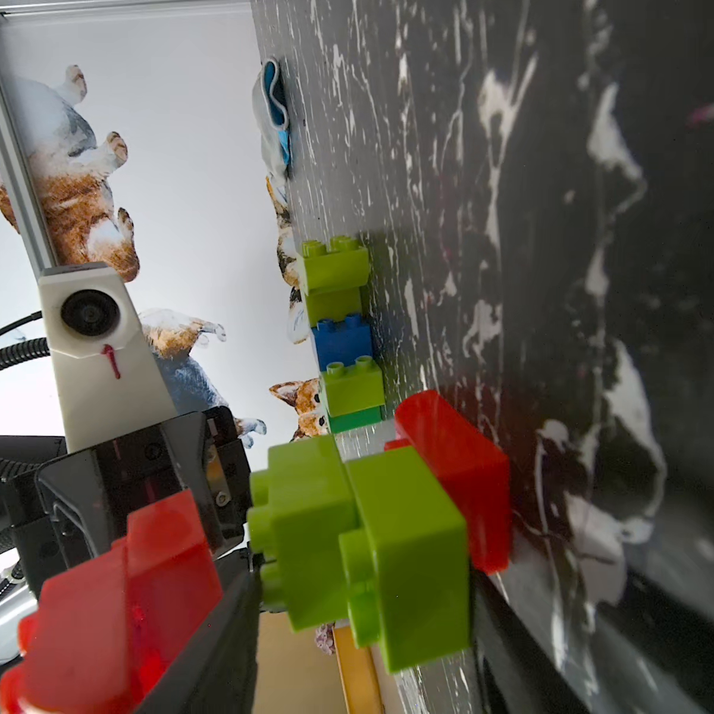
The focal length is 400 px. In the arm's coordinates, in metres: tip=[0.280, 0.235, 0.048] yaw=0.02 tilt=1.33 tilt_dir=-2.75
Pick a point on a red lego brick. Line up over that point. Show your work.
Red lego brick: at (468, 464)
Where the gripper would land: (365, 591)
Offset right in the picture ≈ -0.014 m (measured parallel to the ground, though from here the point appears right of the landing spot)
Offset up in the picture ≈ 0.019 m
Picture right, in the arm's axes = (cos(yaw), sin(yaw)) = (cos(0.02), sin(0.02)) = (1.000, 0.020)
Picture up, in the arm's axes = (-sin(yaw), cos(yaw)) = (-0.020, 1.000)
Move = offset right × picture right + offset up × picture up = -0.014 × (1.000, 0.020) + 0.019 × (-0.020, 1.000) = (-0.014, 0.019) m
Goal = tip + move = (0.280, 0.235) + (-0.014, 0.019) = (0.266, 0.254) m
Distance to move = √((-0.014)² + 0.019²) = 0.024 m
Lined up before moving (within 0.02 m)? 0.024 ≥ 0.02, so no
